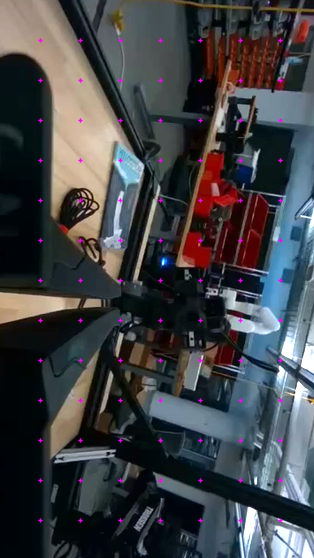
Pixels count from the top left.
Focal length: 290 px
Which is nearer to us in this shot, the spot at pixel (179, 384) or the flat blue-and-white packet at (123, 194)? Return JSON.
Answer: {"estimate": "flat blue-and-white packet at (123, 194)"}
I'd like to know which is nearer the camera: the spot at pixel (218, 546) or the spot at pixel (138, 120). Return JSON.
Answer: {"estimate": "spot at pixel (138, 120)"}
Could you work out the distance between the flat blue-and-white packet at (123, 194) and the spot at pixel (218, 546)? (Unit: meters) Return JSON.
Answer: {"estimate_m": 6.3}
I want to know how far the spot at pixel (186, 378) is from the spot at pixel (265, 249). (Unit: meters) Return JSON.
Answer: {"estimate_m": 3.3}
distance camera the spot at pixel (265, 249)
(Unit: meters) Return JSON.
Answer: {"estimate_m": 4.9}
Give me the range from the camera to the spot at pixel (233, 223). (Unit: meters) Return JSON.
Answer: {"estimate_m": 4.7}
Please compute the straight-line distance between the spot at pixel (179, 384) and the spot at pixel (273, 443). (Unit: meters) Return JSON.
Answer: {"estimate_m": 3.6}
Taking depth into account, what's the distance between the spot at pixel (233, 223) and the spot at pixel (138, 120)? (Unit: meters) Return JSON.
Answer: {"estimate_m": 2.3}
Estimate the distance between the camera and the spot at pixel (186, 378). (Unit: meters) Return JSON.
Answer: {"estimate_m": 2.4}
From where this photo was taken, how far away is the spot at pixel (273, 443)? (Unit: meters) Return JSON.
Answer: {"estimate_m": 4.9}
